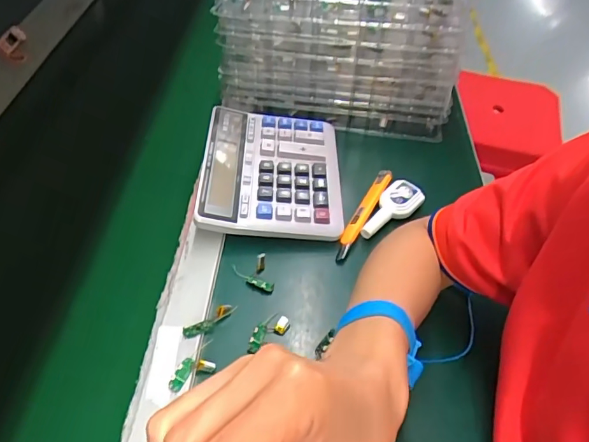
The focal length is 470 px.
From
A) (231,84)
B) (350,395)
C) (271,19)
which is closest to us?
(350,395)

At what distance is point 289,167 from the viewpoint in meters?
0.525

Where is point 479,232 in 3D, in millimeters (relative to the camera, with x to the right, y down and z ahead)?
(137, 8, 344)

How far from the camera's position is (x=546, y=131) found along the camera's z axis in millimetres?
1229

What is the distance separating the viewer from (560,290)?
0.939 feet

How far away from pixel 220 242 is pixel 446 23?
355 millimetres

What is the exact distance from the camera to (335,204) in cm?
49.1

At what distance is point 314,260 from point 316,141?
0.523 feet

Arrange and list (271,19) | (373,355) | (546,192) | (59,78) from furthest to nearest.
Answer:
(59,78)
(271,19)
(546,192)
(373,355)

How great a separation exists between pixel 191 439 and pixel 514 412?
0.829 feet

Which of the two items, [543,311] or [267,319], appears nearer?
[543,311]

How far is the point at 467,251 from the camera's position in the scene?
353 mm

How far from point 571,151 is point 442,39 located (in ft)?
0.952

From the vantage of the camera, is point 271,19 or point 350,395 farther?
point 271,19

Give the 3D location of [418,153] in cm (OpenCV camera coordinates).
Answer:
(16.7, -9.2, 62.5)

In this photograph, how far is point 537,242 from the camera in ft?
0.988

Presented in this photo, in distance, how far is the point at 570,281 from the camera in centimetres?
27.8

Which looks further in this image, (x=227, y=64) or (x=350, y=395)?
(x=227, y=64)

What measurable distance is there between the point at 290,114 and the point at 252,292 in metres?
0.267

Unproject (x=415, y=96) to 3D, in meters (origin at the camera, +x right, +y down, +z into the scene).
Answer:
(0.151, -0.156, 0.576)

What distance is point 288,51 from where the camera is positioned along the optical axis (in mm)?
560

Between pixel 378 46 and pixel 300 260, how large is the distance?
0.266m

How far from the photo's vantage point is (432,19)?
0.517 m
